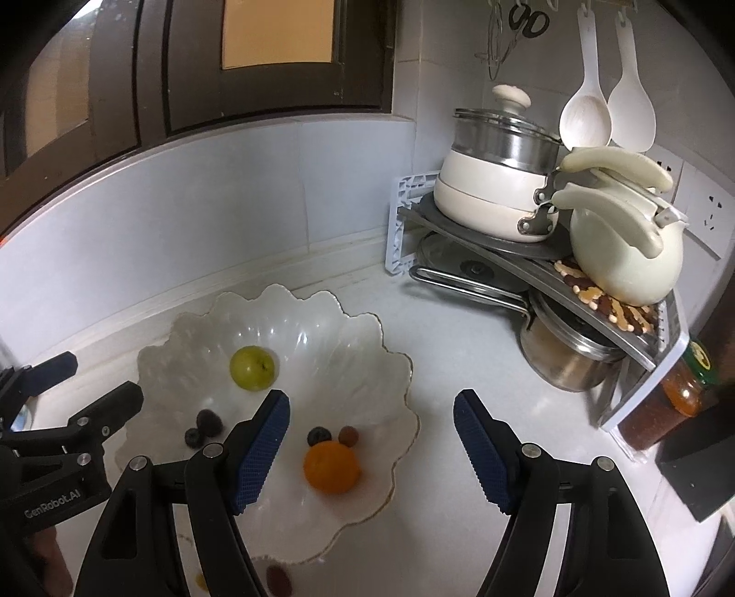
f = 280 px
> Please report the distance between the lens and the white scalloped bowl located at column 386, row 363. Measure in centimetres. Tell me briefly.
25.9 cm or so.
> Okay, the blueberry located at column 193, row 437 versus the point at column 310, row 319: which one's closer to the camera? Answer in a sentence.
It's the blueberry located at column 193, row 437.
> Are the camera and the dark berry located at column 209, row 421 more than 30 cm apart?
no
> Compared with the orange located at column 332, row 467, is the steel pot located at column 568, row 358 closer to the camera?
no
> Determine whether the green fruit located at column 251, row 368 is positioned farther from the camera than the point at column 379, row 488.
yes
> If I'm looking through this camera, how far away is the brown nut located at column 349, row 435 in centimetres? Tell me briefly.
23.0 cm from the camera.
> At what distance from the camera does the corner rack located at column 539, row 276 appear in centimetres? Tell me briefly.
Looks like 25.6 cm.
> Which is at less depth: the point at column 353, row 458 or the point at column 362, row 377? Tell me briefly.
Should be the point at column 353, row 458.
